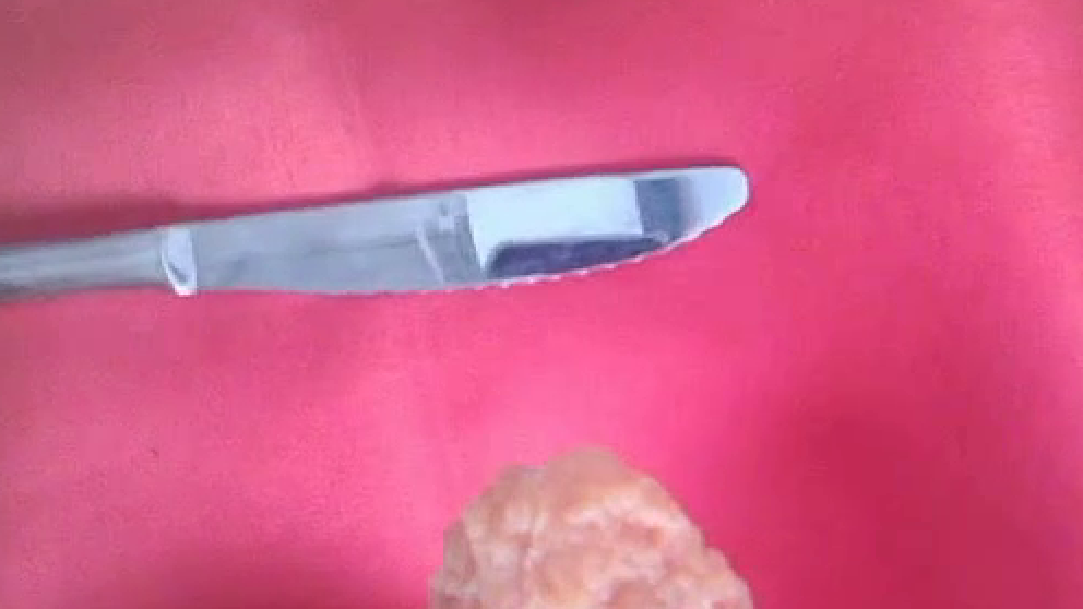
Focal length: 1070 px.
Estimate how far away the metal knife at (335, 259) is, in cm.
18.2
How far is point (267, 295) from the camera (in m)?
0.19
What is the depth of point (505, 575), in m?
0.12
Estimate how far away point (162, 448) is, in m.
0.20
